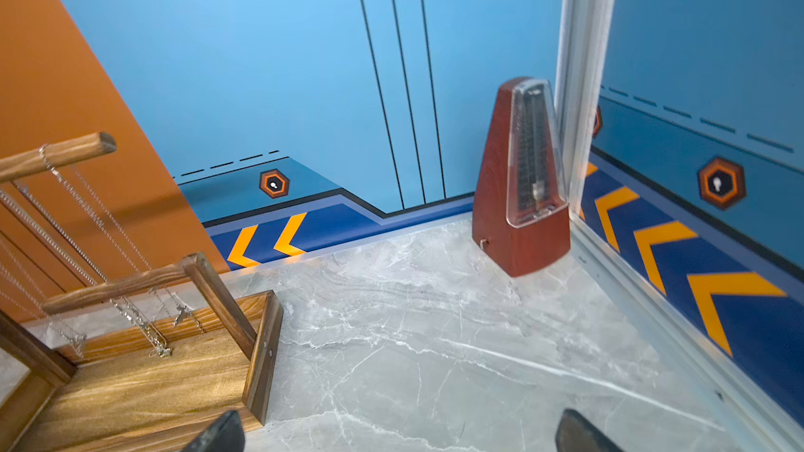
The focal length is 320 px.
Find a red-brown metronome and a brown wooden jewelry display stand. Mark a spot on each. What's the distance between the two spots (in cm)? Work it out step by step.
Red-brown metronome: pixel (521, 223), depth ≈ 36.7 cm
Brown wooden jewelry display stand: pixel (105, 408), depth ≈ 36.8 cm
Gap across the image ≈ 52.1 cm
Depth gap = 36.8 − 36.7 = 0.1 cm
Straight-line distance = √(gap across the image² + depth gap²) = √(52.1² + 0.1²) = 52.1 cm
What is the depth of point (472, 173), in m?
0.525
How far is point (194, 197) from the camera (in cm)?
48.8
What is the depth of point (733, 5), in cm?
25.0
